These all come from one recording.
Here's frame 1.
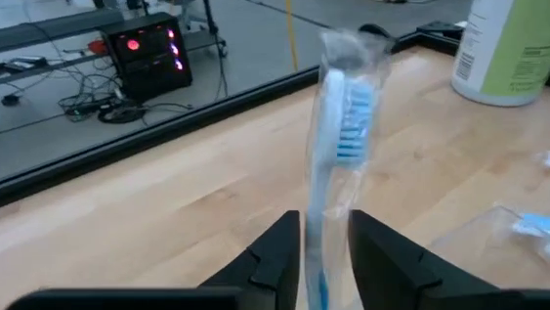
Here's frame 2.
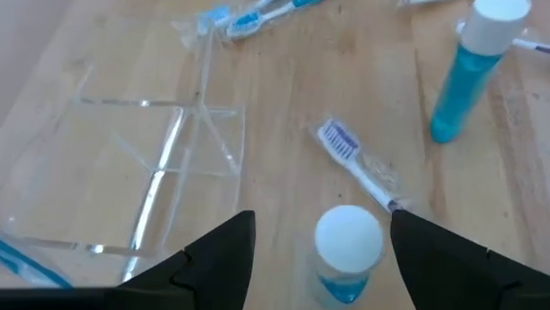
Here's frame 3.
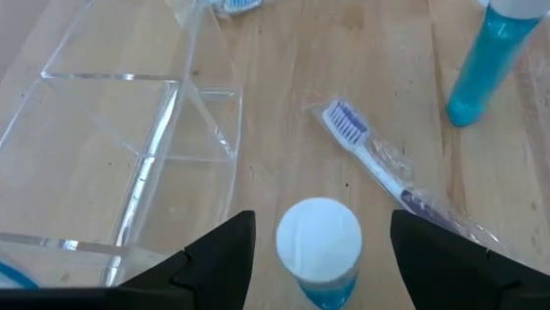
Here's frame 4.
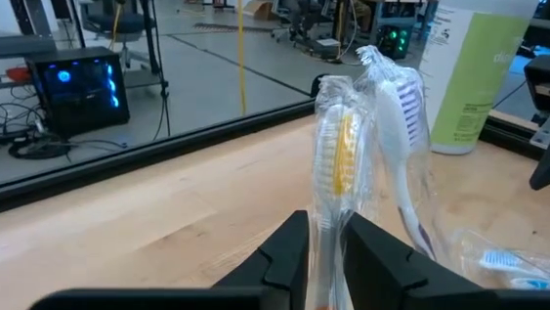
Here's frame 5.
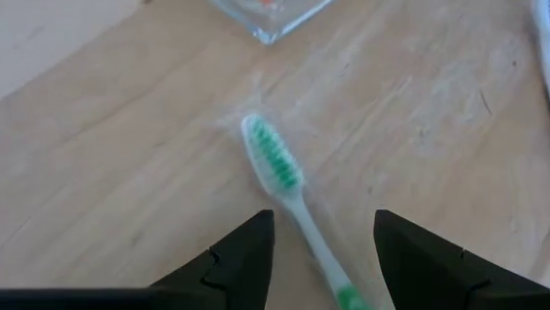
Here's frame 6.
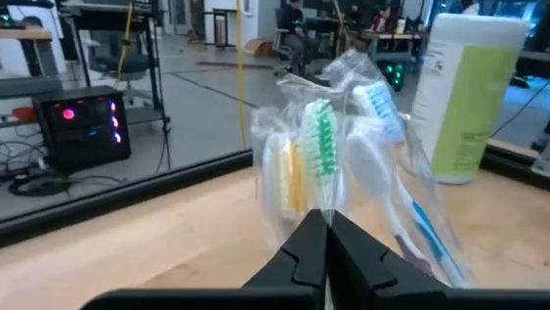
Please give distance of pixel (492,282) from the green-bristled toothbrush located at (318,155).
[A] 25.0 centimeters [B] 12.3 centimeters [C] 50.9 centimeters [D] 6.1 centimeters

[A]

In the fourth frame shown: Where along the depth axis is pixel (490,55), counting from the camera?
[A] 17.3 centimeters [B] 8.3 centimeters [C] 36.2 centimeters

[C]

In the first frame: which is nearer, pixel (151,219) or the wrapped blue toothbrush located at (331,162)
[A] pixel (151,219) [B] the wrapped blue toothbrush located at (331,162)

[B]

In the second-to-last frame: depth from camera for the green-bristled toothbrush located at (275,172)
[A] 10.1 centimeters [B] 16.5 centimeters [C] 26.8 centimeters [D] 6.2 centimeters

[A]

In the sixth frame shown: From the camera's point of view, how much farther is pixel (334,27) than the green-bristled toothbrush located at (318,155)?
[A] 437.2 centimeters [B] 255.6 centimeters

[A]

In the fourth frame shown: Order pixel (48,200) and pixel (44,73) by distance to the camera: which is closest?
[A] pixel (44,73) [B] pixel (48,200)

[B]

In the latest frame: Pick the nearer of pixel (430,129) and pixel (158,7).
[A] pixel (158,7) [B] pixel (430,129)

[B]

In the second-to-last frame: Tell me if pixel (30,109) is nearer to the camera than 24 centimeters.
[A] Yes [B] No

[A]

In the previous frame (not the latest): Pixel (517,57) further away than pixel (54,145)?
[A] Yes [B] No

[A]

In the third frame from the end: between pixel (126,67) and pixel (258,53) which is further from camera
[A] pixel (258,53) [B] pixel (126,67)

[A]

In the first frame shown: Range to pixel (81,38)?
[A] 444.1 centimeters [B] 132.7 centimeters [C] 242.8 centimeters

[C]

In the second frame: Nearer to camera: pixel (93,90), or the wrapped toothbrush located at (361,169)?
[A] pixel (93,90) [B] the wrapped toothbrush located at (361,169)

[B]

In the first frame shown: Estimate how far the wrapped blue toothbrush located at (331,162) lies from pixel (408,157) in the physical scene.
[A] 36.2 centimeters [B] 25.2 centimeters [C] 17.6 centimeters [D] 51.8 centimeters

[B]

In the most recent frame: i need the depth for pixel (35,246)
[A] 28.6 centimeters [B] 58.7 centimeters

[A]

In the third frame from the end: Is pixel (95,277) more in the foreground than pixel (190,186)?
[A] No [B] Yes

[B]

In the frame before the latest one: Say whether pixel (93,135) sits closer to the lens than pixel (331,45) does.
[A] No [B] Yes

[B]

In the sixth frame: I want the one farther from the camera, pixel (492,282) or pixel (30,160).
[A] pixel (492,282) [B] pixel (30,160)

[B]

